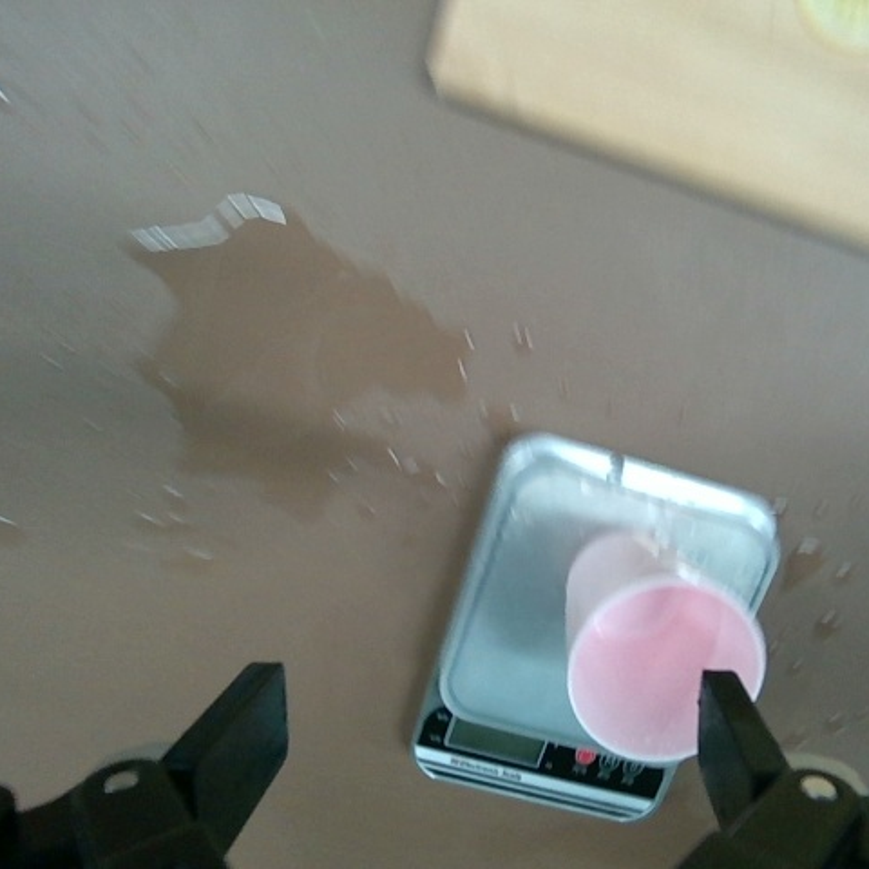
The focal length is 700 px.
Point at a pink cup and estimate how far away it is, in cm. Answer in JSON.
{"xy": [618, 688], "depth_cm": 26.5}
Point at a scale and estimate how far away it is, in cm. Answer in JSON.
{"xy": [498, 728], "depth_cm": 36.7}
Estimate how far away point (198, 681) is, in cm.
38.9
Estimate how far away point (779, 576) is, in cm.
39.3
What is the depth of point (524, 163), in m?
0.331
